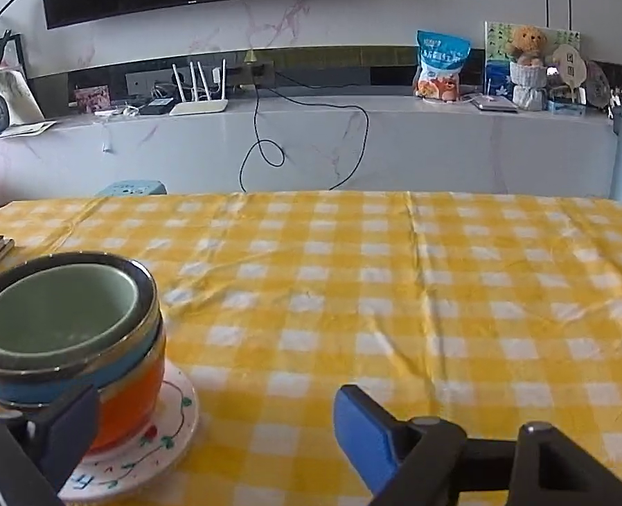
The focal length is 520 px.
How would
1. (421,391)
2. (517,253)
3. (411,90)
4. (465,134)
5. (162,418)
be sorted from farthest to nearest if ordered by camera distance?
(411,90) → (465,134) → (517,253) → (421,391) → (162,418)

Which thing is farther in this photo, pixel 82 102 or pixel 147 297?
pixel 82 102

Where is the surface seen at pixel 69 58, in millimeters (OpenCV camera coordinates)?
(-903, -767, 1751)

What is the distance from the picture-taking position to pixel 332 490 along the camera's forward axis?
27.8 centimetres

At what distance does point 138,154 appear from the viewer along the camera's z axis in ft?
5.428

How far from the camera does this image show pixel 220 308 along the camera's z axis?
0.450 meters

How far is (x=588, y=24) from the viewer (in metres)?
1.557

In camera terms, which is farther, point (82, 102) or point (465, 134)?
point (82, 102)

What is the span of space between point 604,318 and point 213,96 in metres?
1.560

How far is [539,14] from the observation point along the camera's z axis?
1.568 meters

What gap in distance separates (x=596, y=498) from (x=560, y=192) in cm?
175.5

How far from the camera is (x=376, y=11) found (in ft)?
5.316

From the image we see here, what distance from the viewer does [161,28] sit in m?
1.685

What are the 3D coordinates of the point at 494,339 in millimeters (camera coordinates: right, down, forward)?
(151, 68, 400)

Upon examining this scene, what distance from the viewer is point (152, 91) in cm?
177.9

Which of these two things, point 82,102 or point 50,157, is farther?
point 82,102

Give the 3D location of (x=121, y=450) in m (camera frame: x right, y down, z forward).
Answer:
(-0.114, 0.123, 0.288)

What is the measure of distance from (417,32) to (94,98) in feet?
4.016

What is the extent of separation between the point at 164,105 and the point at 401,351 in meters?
1.523

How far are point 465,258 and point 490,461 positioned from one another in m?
0.452

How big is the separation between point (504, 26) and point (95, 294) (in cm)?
172.6

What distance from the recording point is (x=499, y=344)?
0.394 meters

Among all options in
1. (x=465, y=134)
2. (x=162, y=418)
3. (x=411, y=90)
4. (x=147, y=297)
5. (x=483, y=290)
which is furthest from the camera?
(x=411, y=90)
